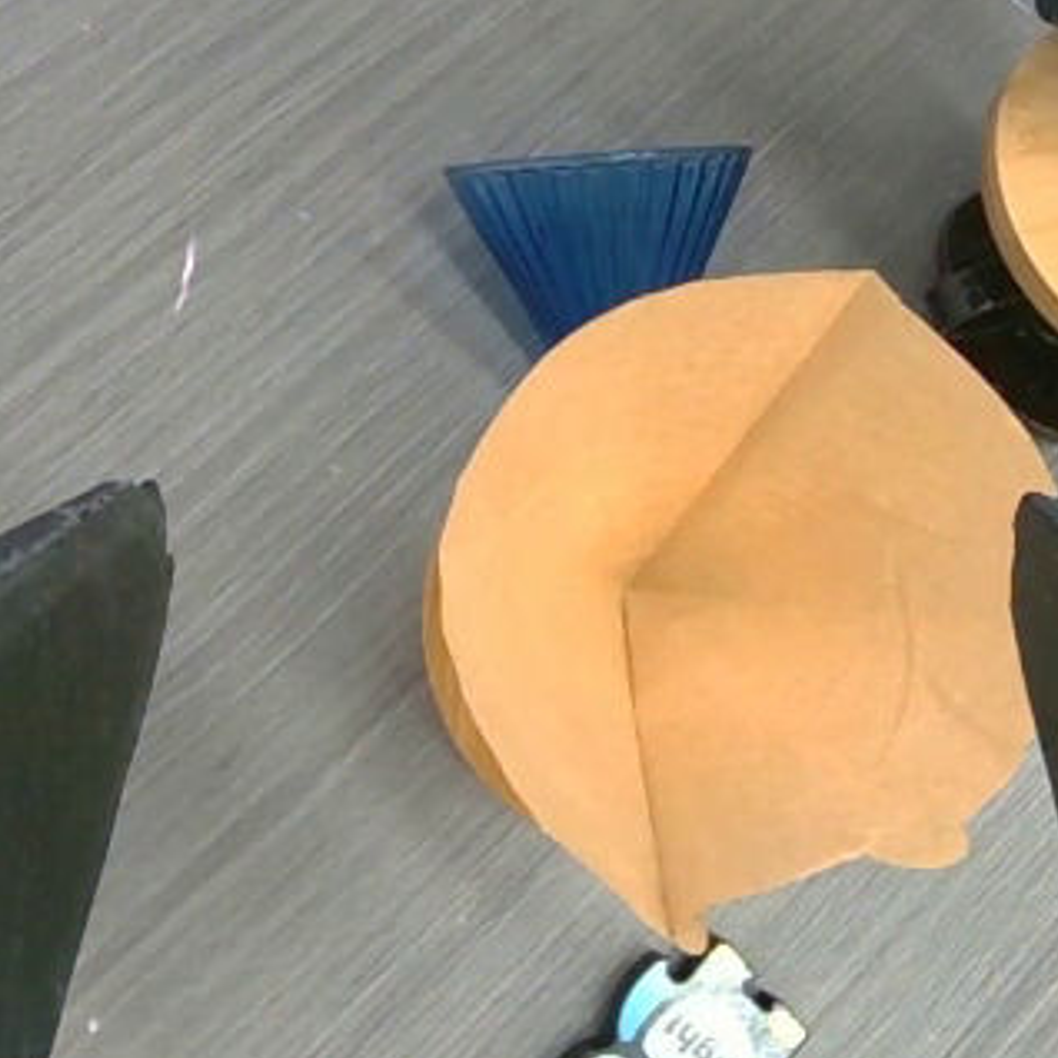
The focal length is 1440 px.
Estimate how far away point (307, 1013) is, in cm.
40.4
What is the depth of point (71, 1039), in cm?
39.4
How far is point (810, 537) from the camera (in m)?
0.285
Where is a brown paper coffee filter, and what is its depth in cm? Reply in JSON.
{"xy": [720, 653], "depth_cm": 28.8}
